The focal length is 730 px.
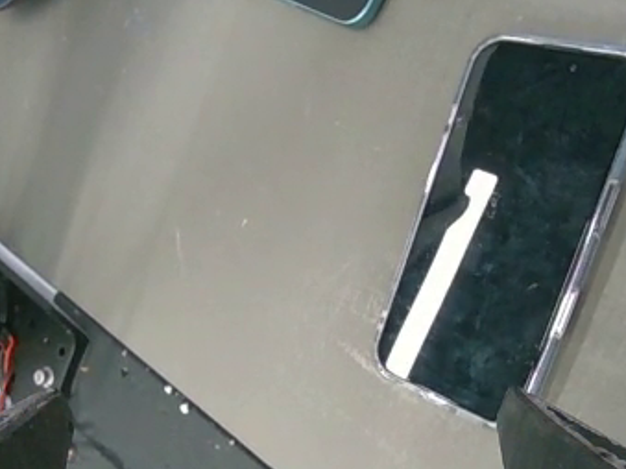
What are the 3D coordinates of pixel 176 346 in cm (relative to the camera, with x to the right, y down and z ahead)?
(-7.7, 6.3, 40.5)

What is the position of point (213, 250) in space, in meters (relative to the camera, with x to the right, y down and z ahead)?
(-0.055, 0.009, 0.398)

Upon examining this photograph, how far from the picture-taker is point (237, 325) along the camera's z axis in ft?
1.245

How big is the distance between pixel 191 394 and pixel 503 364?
0.605 feet

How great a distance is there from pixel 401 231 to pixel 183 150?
15.6 centimetres

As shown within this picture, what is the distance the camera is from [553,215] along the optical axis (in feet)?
0.915

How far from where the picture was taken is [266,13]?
400 millimetres

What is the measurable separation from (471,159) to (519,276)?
0.053m

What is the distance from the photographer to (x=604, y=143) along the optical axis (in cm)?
27.2

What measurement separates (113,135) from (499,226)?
273 mm

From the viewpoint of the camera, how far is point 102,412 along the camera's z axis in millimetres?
430

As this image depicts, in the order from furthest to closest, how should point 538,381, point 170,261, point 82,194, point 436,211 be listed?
point 82,194 > point 170,261 > point 436,211 > point 538,381

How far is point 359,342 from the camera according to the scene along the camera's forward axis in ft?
1.092

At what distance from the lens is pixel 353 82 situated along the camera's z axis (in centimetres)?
35.8

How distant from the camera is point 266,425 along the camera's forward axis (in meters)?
0.357

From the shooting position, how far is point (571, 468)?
10.9 centimetres

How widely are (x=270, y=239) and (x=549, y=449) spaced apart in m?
0.264

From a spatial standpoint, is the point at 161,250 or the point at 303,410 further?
the point at 161,250

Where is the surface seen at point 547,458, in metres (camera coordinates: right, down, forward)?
(0.040, 0.038, 0.119)

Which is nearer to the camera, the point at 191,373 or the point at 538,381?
the point at 538,381

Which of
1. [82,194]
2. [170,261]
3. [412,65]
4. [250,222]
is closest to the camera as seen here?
[412,65]

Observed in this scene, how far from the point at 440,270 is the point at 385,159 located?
6.4cm
